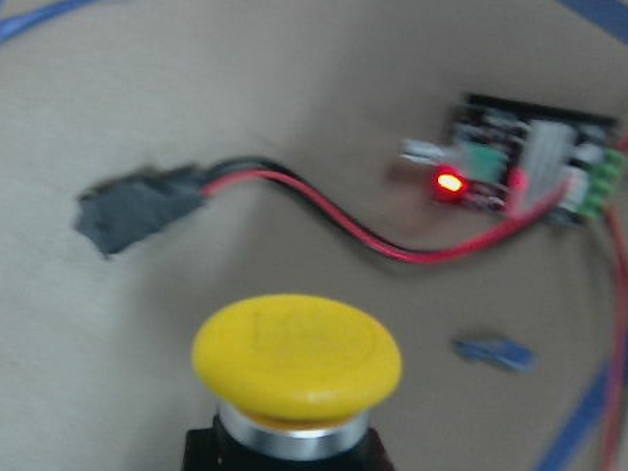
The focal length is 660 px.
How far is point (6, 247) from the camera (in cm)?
21.0
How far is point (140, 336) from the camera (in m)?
0.22
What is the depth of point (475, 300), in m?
0.22
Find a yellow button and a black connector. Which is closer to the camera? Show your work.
Yellow button: pixel (286, 357), depth ≈ 13.8 cm
Black connector: pixel (127, 209), depth ≈ 19.6 cm
Depths: 13.8 < 19.6
Closer: yellow button
